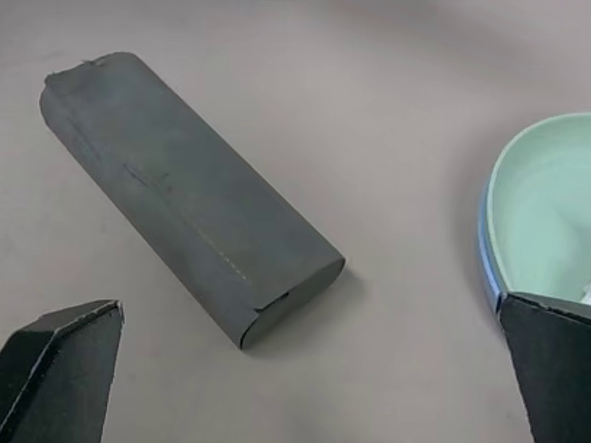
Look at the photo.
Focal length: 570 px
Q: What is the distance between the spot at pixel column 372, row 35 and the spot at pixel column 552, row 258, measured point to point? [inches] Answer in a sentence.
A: The straight-line distance between the spot at pixel column 372, row 35 and the spot at pixel column 552, row 258 is 6.7 in.
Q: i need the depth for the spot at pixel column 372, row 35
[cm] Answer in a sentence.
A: From the viewpoint of this photo, the spot at pixel column 372, row 35 is 35.6 cm away.
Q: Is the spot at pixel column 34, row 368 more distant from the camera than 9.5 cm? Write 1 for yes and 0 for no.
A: 0
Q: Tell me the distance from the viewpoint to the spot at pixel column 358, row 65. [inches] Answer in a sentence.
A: The depth of the spot at pixel column 358, row 65 is 13.1 in.
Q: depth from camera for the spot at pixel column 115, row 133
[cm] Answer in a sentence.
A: The spot at pixel column 115, row 133 has a depth from the camera of 23.6 cm.
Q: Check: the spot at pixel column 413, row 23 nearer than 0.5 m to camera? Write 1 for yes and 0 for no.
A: 1
